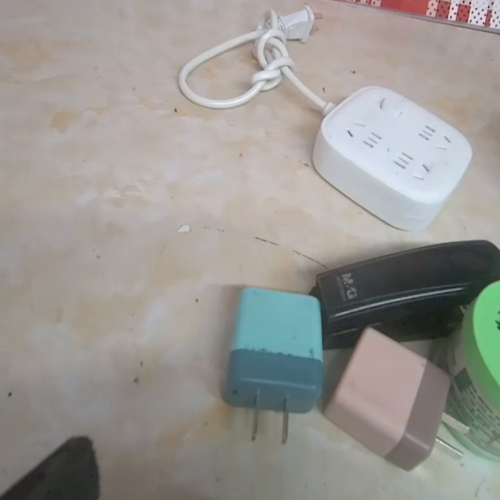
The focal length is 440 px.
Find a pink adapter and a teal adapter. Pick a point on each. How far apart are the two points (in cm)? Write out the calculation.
Pink adapter: pixel (387, 398), depth ≈ 19.1 cm
Teal adapter: pixel (276, 351), depth ≈ 19.1 cm
Difference in the image plane ≈ 5.2 cm
Depth difference = 19.1 − 19.1 = 0.0 cm
Straight-line distance = √(difference in the image plane² + depth difference²) = √(5.2² + 0.0²) = 5.2 cm
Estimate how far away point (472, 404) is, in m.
0.19
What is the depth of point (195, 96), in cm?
32.3
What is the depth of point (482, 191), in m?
0.34
